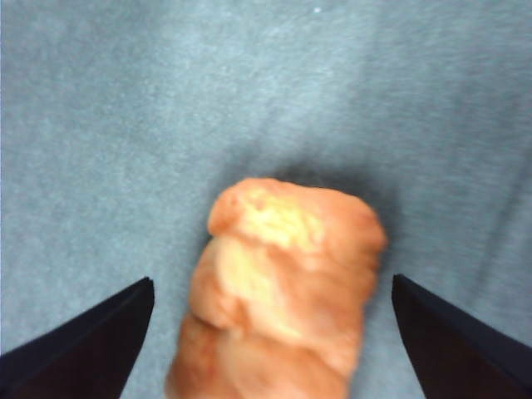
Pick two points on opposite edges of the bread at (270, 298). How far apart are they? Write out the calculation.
True size ≈ 5.4 cm
Edge pixels: (191, 279), (362, 321)
Size in the image = √((362 - 191)² + (321 - 279)²) = 176 px
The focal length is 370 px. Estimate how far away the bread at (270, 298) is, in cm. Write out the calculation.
Depth = focal length · true size / size in the image = 370 · 5.4 / 176 = 11.4 cm
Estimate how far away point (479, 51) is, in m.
0.15
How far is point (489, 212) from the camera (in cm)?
14.0
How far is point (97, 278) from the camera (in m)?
0.15
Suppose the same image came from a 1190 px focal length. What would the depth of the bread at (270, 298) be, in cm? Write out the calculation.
Depth = focal length · true size / size in the image = 1190 · 5.4 / 176 = 36.5 cm
